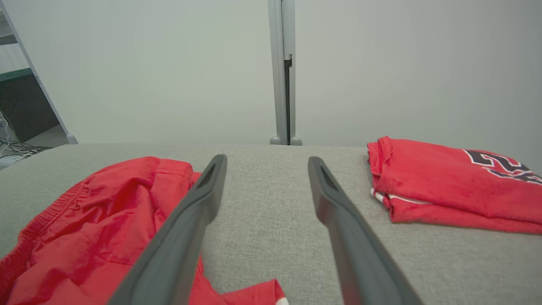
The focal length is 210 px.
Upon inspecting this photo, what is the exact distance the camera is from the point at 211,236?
0.729ft

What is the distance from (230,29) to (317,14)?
0.787ft

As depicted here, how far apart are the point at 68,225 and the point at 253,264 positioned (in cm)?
19.4

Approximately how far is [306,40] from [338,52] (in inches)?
3.57

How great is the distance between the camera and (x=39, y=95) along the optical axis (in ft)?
5.40

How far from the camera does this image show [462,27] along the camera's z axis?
1.569 ft

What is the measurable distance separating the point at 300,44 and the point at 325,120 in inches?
9.38

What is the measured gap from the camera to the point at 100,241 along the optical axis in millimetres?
195

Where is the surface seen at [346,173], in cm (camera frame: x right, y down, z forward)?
(11.4, 3.6, 31.0)

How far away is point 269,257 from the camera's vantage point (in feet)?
0.64

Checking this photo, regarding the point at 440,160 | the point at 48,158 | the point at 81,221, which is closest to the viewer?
the point at 81,221

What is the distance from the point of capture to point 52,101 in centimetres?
85.3

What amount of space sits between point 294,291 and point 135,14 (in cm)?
81.2

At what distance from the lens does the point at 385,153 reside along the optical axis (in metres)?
0.30

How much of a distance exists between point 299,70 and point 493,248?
0.55m

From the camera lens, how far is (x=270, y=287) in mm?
157

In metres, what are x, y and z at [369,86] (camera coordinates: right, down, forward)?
(0.282, -0.179, 0.588)

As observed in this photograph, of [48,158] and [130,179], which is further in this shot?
[48,158]

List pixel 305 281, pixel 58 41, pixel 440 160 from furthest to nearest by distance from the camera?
pixel 58 41
pixel 440 160
pixel 305 281

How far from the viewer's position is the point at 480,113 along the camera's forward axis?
55.9cm

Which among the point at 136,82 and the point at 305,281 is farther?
the point at 136,82

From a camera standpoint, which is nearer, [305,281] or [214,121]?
[305,281]

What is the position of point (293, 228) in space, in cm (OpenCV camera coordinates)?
(2.5, 8.6, 22.3)
